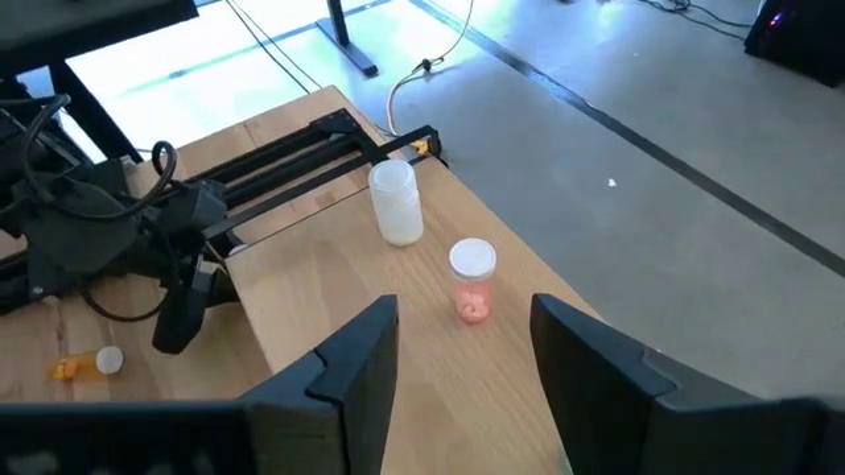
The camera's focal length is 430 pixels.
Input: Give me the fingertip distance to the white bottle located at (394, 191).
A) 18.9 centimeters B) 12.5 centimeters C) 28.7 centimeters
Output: A) 18.9 centimeters
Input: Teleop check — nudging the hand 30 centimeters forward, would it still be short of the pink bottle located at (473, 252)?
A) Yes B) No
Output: B) No
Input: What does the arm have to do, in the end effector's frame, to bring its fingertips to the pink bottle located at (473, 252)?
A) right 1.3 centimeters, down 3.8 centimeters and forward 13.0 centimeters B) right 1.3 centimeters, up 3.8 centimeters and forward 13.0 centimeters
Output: A) right 1.3 centimeters, down 3.8 centimeters and forward 13.0 centimeters
